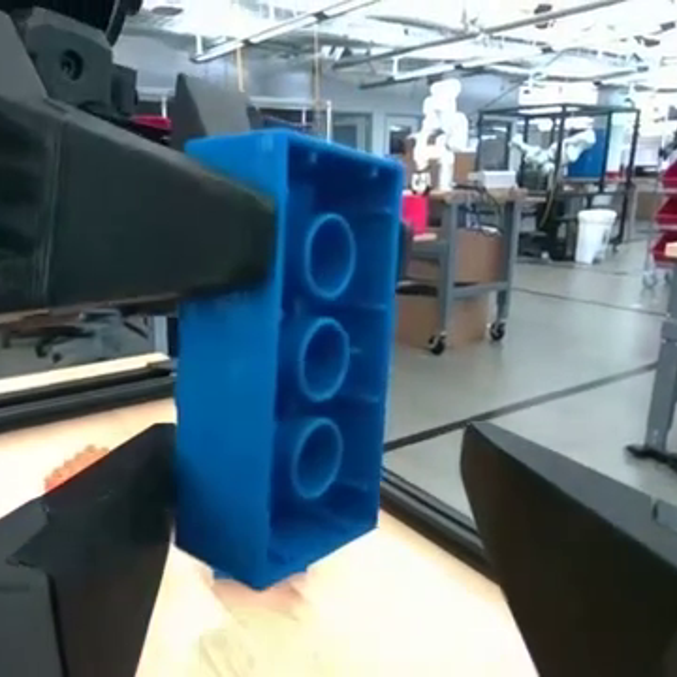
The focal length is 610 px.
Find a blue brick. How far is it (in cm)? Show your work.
Pixel: (288, 348)
Endpoints: (272, 584), (297, 132)
Size in the image = √((297 − 272)² + (584 − 132)²) = 453 px
Real size ≈ 6.3 cm
Distance from the camera = focal length × real size ÷ size in the image = 610 × 6.3 ÷ 453 = 8.5 cm
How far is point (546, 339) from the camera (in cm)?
388.6
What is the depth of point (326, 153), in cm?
8.6
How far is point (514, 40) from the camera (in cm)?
508.6
